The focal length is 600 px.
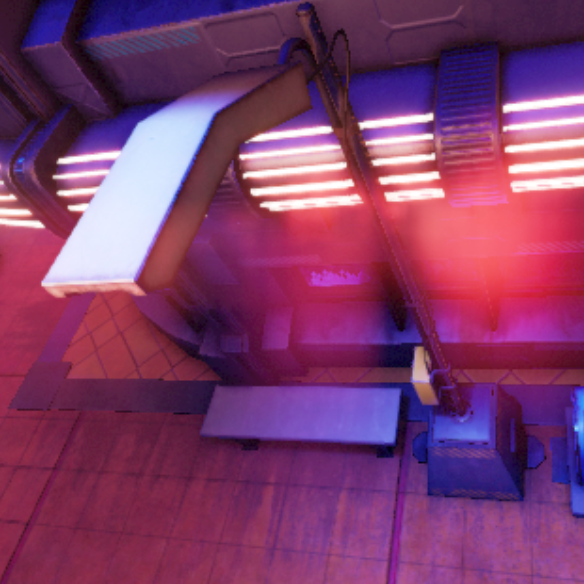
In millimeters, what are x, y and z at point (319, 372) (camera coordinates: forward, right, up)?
(8638, 426, -1051)

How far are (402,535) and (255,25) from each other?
18.4ft

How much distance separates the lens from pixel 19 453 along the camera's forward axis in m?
9.88

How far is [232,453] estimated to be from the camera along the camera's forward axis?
848cm

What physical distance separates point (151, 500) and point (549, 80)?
23.7ft

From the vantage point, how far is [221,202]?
177 inches

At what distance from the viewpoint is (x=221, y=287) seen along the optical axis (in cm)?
741

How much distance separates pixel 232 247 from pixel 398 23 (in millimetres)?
3361

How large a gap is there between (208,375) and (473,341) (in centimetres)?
403

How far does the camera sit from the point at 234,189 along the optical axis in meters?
4.33

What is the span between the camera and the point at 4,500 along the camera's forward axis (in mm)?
9490

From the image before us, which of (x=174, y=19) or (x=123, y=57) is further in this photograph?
(x=123, y=57)

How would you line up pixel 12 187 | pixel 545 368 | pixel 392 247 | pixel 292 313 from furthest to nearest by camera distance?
pixel 292 313, pixel 545 368, pixel 12 187, pixel 392 247

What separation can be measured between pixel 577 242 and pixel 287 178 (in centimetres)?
291

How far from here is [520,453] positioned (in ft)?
21.9

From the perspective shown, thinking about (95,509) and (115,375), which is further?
(115,375)

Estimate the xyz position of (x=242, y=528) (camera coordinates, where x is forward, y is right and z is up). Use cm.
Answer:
(786, -53, -275)

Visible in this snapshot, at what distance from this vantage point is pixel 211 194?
1.96 metres

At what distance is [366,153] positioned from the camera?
3.57 metres

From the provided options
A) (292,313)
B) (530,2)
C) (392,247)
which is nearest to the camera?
(530,2)

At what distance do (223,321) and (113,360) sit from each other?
307 cm

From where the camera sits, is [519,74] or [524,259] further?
[524,259]

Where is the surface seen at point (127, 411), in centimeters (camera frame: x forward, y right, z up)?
(953, -232, -164)
